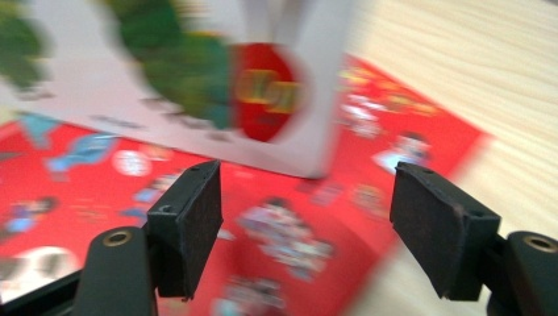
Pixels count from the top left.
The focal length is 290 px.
Of the green caterpillar cover at pixel (199, 79) and the surface at (124, 165), which one is farther from the camera?

the surface at (124, 165)

What's the camera depth reading for the surface at (540, 41)?

approx. 21.8 centimetres

I want to know how far the surface at (494, 159) is from the camera.

approx. 15.4 centimetres

How much farther into the scene does the surface at (402, 148) lie than the surface at (194, 24)?

approx. 4.8 centimetres

I need the actual distance from the green caterpillar cover at pixel (199, 79) to the surface at (194, 24), not the on-screen one.

approx. 2.1 centimetres

how far is it the surface at (540, 41) to the surface at (152, 195)

approx. 29.2 centimetres

The surface at (402, 148) and the surface at (494, 159): distance?

approx. 5.7 centimetres

